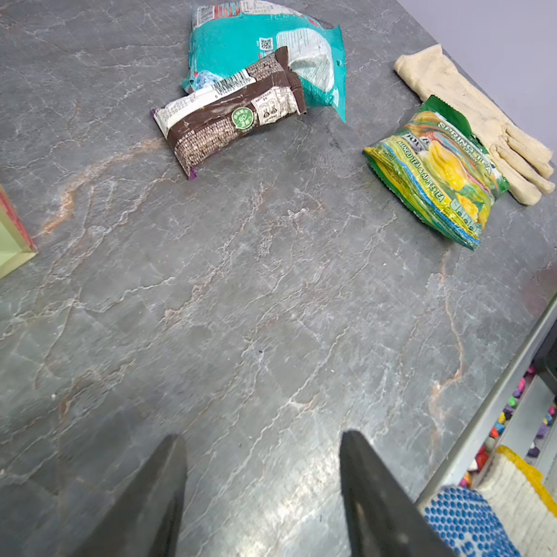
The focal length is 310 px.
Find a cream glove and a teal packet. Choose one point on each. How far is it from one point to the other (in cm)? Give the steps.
Cream glove: at (426, 70), depth ≈ 43.3 cm
Teal packet: at (238, 31), depth ≈ 27.8 cm
Gap in the image plane ≈ 25.8 cm
Depth gap = 43.3 - 27.8 = 15.5 cm
Total distance = √(gap in the image plane² + depth gap²) = √(25.8² + 15.5²) = 30.1 cm
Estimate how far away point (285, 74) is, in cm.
24.8
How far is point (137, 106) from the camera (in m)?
0.258
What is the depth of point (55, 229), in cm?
19.7
